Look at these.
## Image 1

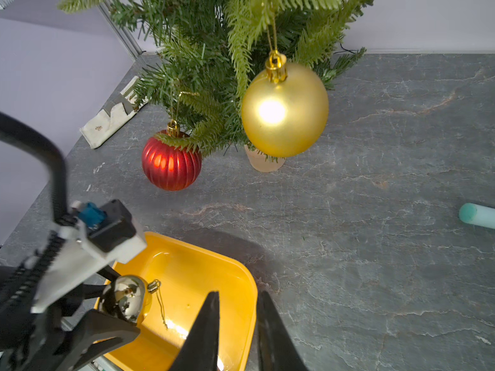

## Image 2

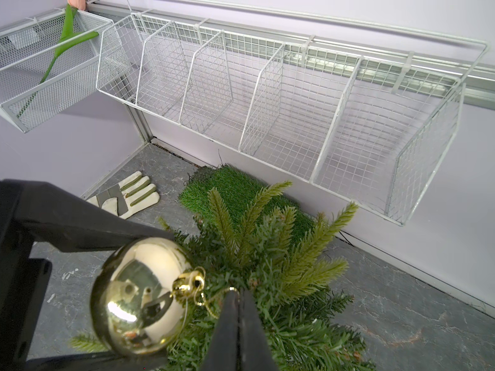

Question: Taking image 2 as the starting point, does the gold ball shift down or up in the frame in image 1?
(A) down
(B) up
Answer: (B)

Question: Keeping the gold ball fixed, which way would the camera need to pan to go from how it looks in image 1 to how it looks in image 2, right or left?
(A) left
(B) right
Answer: (B)

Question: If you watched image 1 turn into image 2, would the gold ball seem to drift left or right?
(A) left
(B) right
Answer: (A)

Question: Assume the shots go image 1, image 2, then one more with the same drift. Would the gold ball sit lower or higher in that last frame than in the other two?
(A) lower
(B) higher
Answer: (A)

